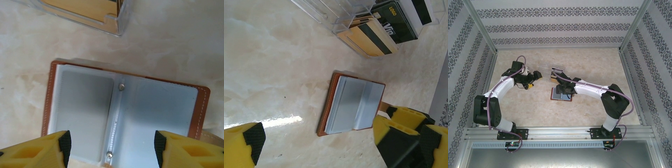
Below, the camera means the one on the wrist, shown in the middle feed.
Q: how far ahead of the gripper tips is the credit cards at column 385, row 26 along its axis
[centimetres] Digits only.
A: 15.6
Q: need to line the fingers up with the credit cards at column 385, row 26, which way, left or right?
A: right
